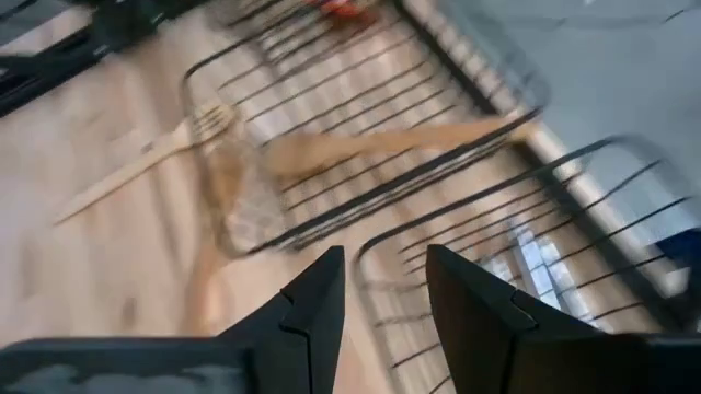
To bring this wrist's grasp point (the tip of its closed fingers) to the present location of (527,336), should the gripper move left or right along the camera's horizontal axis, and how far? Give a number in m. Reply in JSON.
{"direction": "right", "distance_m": 0.017}

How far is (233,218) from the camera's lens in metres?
0.430

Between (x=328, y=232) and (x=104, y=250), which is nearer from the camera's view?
(x=328, y=232)

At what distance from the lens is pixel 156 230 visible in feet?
1.467

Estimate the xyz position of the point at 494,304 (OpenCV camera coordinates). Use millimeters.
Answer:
(26, 21, 68)

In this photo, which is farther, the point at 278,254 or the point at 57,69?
the point at 57,69

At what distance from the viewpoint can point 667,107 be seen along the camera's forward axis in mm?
1214

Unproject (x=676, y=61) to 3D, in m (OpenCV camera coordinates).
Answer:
(1.162, -0.491, 1.272)

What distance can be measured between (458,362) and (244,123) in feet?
1.501

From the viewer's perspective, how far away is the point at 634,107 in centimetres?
123.9

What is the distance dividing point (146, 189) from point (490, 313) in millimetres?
514

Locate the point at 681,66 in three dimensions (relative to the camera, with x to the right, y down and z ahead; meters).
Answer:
(1.171, -0.470, 1.260)

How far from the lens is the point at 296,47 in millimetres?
512

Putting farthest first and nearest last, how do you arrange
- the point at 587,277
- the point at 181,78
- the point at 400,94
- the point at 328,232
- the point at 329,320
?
the point at 181,78 → the point at 400,94 → the point at 328,232 → the point at 587,277 → the point at 329,320

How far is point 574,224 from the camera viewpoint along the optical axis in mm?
339

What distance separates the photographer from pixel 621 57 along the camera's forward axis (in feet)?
4.341

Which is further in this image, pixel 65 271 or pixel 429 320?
pixel 65 271

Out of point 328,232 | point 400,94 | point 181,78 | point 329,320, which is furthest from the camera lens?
point 181,78

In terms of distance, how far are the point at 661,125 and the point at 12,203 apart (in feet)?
5.627

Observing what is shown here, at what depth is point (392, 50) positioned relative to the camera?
47.2 centimetres

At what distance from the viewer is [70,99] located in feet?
1.896

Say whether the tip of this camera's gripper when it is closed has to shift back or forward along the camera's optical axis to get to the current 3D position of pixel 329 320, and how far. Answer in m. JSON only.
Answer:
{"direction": "back", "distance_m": 0.035}

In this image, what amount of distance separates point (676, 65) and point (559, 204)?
1.413 meters

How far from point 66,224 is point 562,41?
1.673m

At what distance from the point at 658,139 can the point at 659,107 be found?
13.0 centimetres

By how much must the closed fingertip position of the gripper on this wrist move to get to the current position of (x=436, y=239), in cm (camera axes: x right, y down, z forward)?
(7.3, 2.6, 26.0)

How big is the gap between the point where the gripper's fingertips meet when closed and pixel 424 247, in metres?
0.268
